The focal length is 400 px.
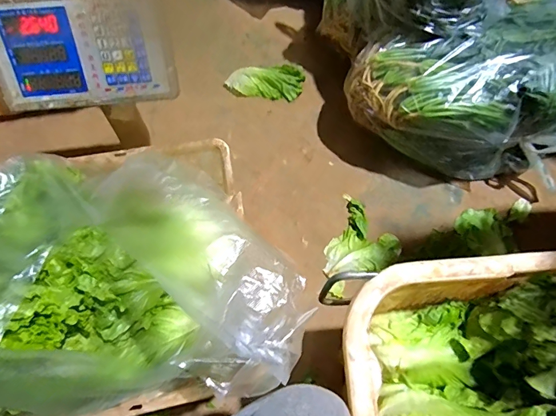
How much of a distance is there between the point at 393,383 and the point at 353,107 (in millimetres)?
520

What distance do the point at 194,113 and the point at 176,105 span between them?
0.04m

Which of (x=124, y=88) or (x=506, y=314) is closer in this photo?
(x=506, y=314)

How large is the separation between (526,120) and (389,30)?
29.2 cm

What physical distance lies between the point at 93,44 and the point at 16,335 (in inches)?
15.06

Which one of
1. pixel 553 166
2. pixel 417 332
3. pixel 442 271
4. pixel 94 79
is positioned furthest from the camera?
pixel 553 166

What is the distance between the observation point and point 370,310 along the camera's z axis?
39.9cm

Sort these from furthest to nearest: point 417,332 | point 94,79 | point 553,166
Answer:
point 553,166 → point 94,79 → point 417,332

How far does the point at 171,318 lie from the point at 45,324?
15.1cm

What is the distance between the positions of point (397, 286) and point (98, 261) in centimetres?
35.8

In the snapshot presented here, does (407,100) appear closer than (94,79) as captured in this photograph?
No

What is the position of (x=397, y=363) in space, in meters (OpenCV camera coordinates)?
(0.147, 0.192, 0.491)

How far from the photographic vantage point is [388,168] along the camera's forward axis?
2.836 feet

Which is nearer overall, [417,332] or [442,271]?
[442,271]

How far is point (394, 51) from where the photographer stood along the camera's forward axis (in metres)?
0.73

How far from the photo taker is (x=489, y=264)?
42.1cm

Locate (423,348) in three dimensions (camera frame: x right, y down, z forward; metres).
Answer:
(0.183, 0.177, 0.499)

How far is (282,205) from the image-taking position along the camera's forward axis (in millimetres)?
838

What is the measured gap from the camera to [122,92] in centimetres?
57.8

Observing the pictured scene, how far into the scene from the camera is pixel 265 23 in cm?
106.5

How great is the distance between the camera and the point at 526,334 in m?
0.44

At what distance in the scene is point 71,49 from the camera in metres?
0.54

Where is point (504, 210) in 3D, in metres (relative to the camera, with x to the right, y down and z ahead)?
(0.469, 0.005, 0.822)
